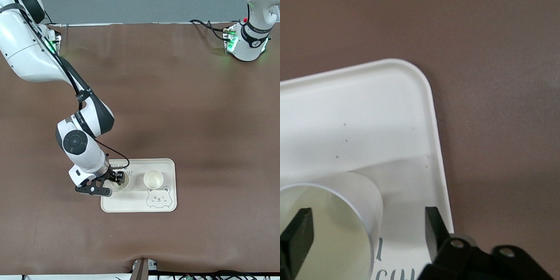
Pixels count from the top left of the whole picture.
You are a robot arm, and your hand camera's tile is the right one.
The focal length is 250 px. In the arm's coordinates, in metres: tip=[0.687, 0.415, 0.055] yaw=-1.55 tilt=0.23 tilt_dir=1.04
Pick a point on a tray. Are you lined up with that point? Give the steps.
Tray: at (338, 117)
Spot straight below the gripper: (368, 216)
Offset right in the picture ~ -0.041 m
Offset up in the picture ~ 0.067 m
Picture right, in the arm's axes = (cos(yaw), sin(yaw)) = (cos(-1.55), sin(-1.55)) = (0.021, -1.000)
Picture up, in the arm's axes = (-sin(yaw), cos(yaw)) = (1.000, 0.021)
Move = offset right * picture right + offset up * picture up = -0.041 * (0.021, -1.000) + 0.067 * (1.000, 0.021) = (0.066, 0.042) m
Goal = tip + move = (0.687, 0.415) + (0.066, 0.042) = (0.753, 0.457) m
Length of the move = sqrt(0.066**2 + 0.042**2) = 0.078 m
Lined up (within 0.02 m)? 0.078 >= 0.02, so no
